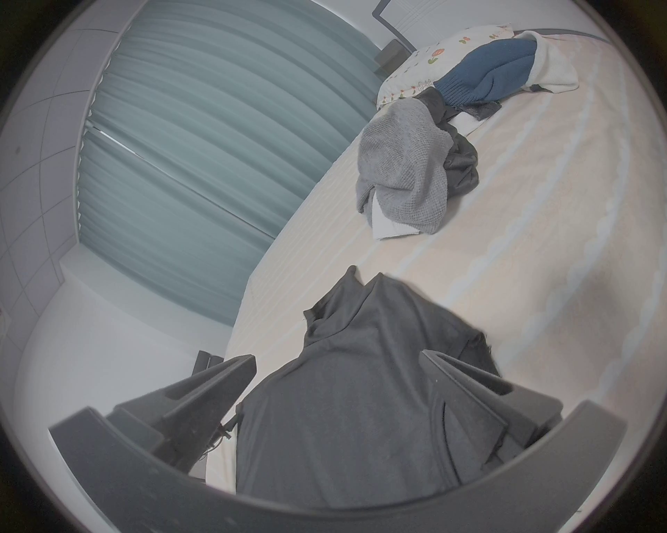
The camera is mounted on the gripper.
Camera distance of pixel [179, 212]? 130.2 cm.
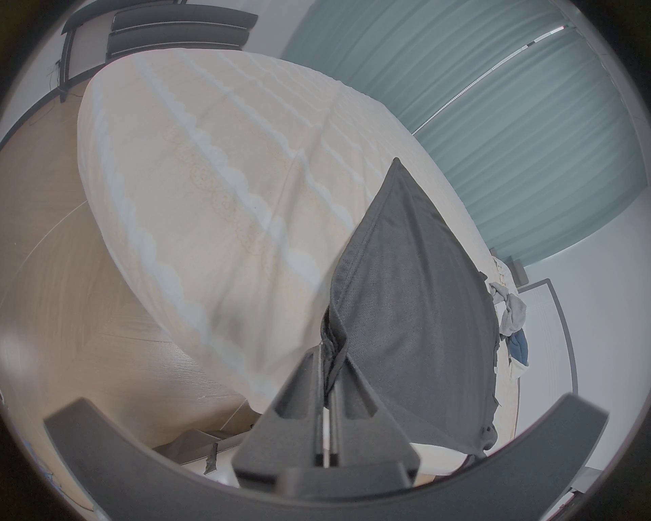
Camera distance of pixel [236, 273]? 9.7 cm.
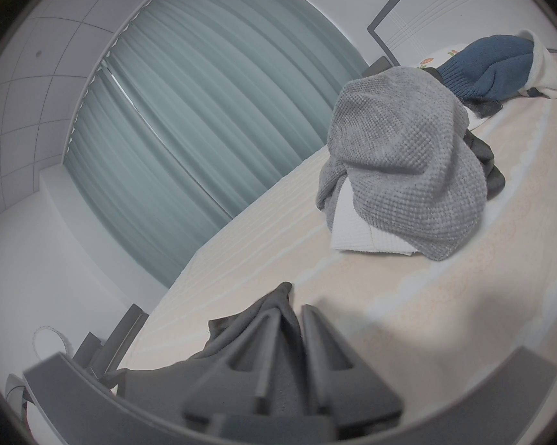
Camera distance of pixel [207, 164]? 133.6 cm.
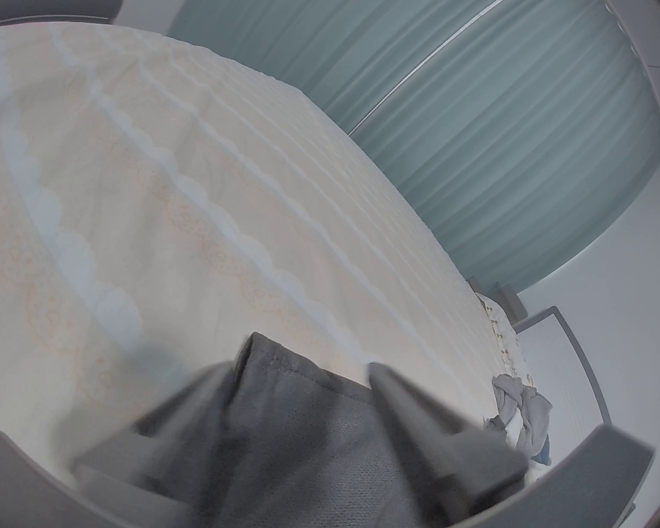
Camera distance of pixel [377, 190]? 55.3 cm.
